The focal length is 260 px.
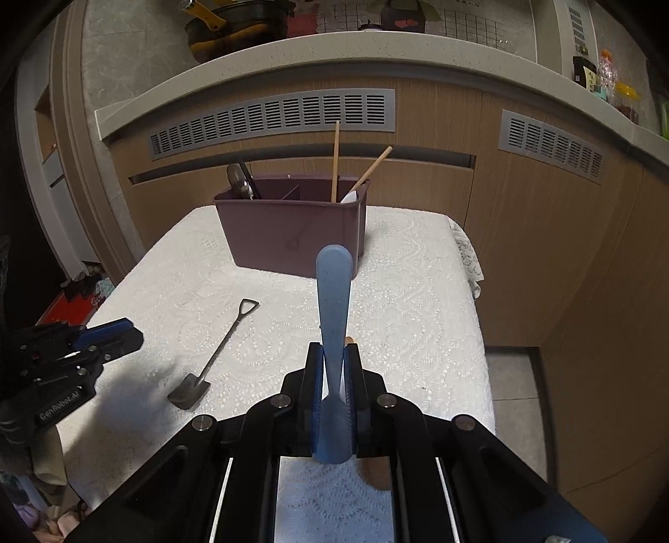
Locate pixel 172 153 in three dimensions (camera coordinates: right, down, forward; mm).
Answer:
(-386, -313, 474)

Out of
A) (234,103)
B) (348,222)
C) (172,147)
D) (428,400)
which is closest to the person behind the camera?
(428,400)

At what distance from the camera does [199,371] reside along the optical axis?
0.741 feet

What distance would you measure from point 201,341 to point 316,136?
15.16 inches

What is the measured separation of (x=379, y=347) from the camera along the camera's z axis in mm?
242

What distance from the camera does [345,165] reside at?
44.3 cm

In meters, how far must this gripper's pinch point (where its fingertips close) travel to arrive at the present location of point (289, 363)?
0.12

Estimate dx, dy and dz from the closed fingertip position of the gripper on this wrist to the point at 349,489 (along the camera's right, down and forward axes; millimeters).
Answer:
(11, 115, 14)

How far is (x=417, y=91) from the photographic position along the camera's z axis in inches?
12.65

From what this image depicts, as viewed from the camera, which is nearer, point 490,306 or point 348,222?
point 348,222

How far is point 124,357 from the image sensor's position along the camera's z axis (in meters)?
0.23

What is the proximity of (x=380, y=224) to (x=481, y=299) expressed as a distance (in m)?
0.36

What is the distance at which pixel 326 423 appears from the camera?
11.2cm

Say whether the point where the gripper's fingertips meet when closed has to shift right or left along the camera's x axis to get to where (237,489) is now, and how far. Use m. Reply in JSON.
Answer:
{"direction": "left", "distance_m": 0.023}

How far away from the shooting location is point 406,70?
30.1 cm

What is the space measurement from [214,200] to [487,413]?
376 millimetres

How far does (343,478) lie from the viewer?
15.1 cm

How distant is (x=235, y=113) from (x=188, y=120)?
0.417ft

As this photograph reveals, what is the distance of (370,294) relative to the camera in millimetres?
298

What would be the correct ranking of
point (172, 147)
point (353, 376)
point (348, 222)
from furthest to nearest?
point (172, 147) → point (348, 222) → point (353, 376)

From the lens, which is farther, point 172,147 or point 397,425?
point 172,147

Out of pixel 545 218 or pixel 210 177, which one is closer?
pixel 545 218

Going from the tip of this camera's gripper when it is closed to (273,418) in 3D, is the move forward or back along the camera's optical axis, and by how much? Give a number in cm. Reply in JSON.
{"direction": "back", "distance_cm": 6.0}

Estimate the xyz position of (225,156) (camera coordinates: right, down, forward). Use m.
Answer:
(-0.233, -0.277, 0.475)

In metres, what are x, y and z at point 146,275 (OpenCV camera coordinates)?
(-0.314, -0.013, 0.352)

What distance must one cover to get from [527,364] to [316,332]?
0.88 metres

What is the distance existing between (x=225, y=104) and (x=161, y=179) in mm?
290
